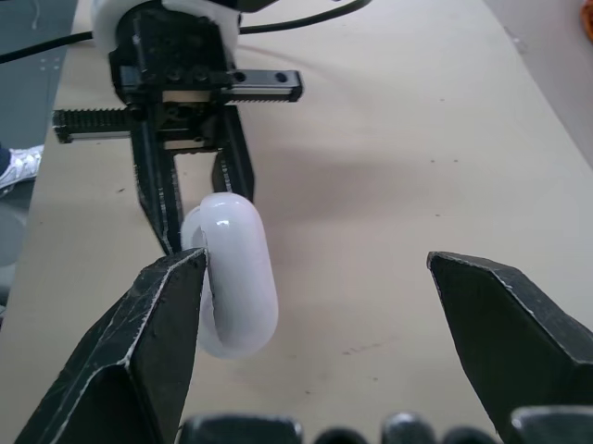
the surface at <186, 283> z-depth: 8.3 centimetres.
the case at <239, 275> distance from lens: 10.5 centimetres.
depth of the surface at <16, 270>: 18.8 centimetres.
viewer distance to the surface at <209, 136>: 16.0 centimetres.
